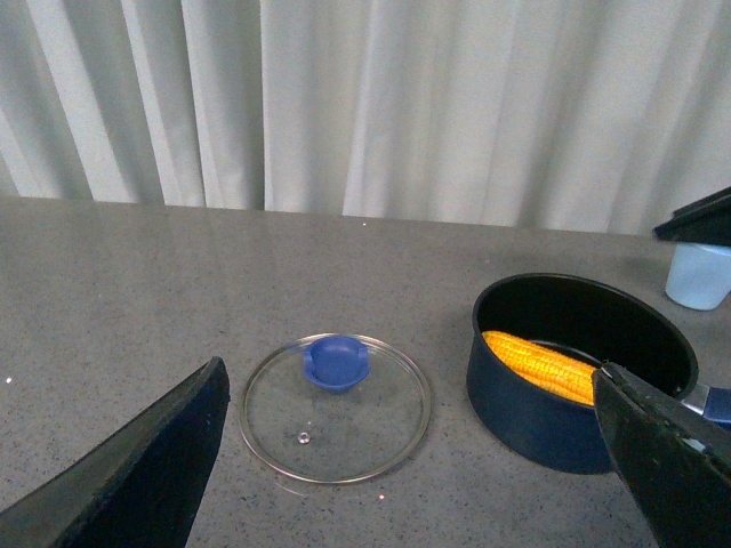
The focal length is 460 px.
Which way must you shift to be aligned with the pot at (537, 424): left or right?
Easy: right.
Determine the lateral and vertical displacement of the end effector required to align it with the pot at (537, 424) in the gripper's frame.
It's 4.7 in to the right and 7.4 in down in the gripper's frame.
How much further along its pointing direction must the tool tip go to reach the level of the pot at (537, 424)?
Roughly 6.2 in ahead of the tips.
